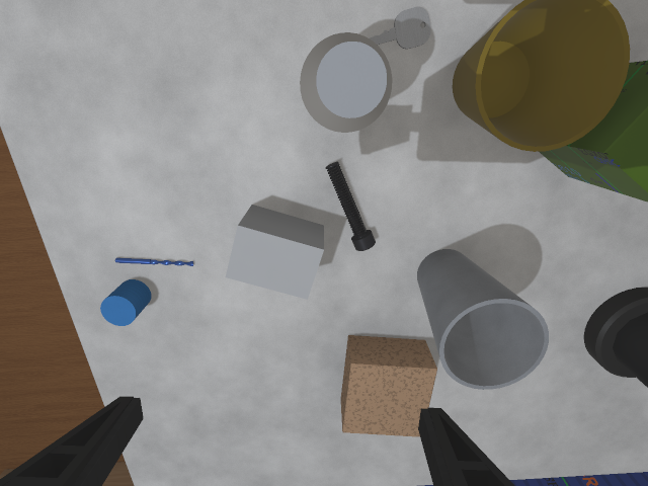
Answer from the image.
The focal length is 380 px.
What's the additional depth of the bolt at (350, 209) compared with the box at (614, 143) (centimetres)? 9.9 cm
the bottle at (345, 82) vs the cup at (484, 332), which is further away the cup
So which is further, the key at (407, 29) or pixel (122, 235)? pixel (122, 235)
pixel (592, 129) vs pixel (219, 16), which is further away pixel (219, 16)
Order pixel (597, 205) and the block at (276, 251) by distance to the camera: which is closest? the block at (276, 251)
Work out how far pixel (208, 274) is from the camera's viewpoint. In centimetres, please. 34.7 cm
